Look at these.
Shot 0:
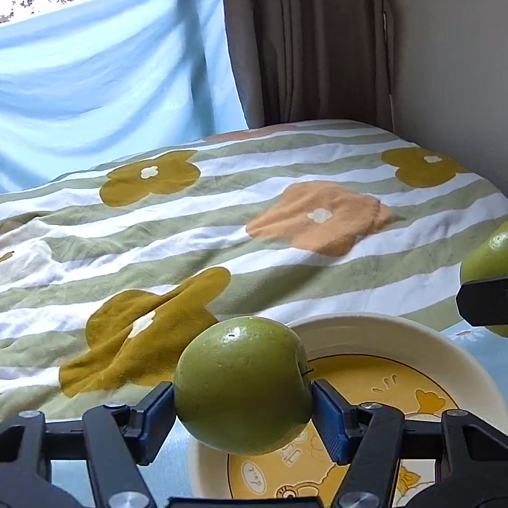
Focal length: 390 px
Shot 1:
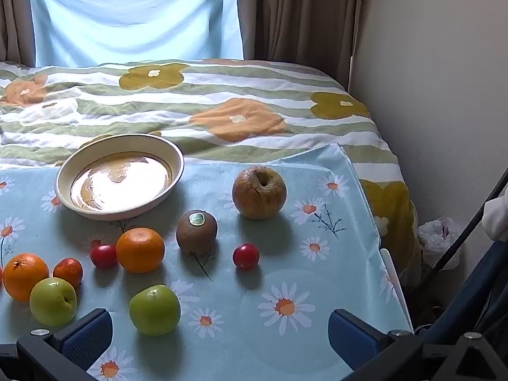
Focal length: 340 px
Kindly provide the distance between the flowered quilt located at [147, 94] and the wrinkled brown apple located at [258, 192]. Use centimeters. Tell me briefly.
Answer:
About 87.7 centimeters.
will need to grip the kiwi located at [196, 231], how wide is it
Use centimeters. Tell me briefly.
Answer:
roughly 4.8 centimeters
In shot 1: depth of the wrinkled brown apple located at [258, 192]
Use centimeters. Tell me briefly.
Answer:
The wrinkled brown apple located at [258, 192] sits about 41.8 centimeters away.
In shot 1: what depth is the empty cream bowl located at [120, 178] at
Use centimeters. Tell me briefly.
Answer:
Maybe 50.9 centimeters.
